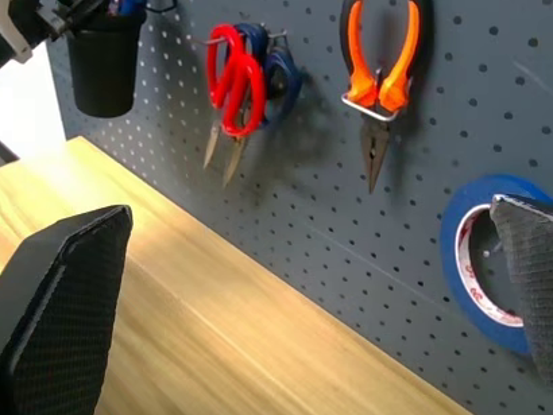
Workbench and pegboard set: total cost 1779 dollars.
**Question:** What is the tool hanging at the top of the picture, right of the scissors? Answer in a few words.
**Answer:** Needle-nose pliers

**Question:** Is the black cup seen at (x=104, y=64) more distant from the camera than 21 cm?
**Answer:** Yes

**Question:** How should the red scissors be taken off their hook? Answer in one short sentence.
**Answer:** Hold them by the handles and keep clear of the blades as you lift them off.

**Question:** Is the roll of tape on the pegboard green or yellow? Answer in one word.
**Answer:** Blue

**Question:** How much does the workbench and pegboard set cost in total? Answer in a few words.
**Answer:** 1779 dollars

